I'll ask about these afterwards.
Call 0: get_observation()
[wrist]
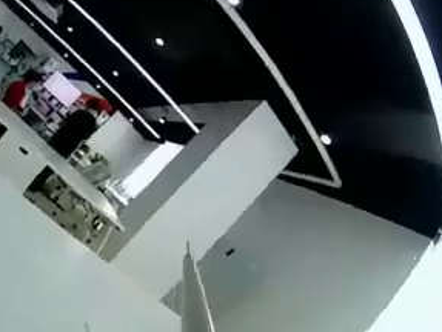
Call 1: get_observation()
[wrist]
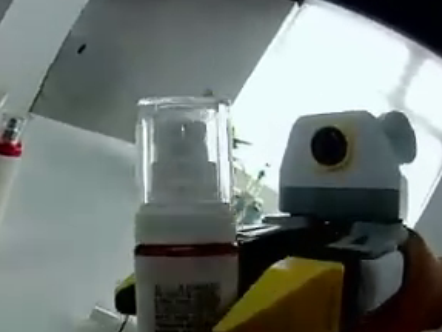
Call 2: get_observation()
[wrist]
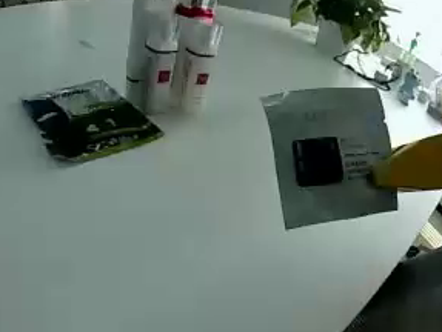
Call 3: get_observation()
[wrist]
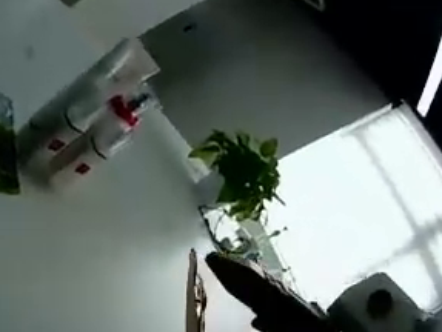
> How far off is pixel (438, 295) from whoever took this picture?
~2.11 metres
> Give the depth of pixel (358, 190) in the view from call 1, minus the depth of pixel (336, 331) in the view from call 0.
-2.30 metres
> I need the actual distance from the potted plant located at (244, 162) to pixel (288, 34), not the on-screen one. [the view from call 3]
~2.57 metres
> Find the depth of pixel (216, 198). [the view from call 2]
~0.28 metres
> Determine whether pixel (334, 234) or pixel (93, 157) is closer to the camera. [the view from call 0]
pixel (334, 234)
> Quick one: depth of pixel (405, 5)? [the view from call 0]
~1.32 metres
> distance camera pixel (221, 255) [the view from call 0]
~3.91 metres
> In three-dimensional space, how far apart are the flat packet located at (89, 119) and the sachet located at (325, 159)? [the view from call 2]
~0.27 metres
